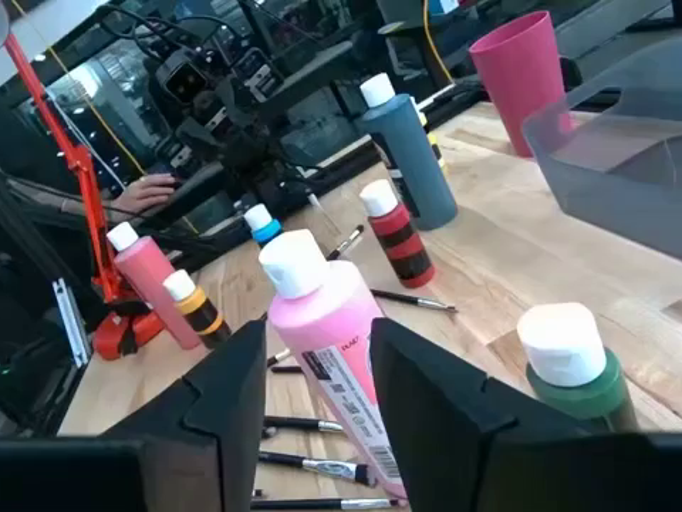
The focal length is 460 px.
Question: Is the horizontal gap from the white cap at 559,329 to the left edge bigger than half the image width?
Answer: yes

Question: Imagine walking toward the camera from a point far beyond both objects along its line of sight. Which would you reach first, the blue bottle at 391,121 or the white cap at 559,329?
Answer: the blue bottle

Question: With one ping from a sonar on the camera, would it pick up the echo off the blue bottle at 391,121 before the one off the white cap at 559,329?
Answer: no

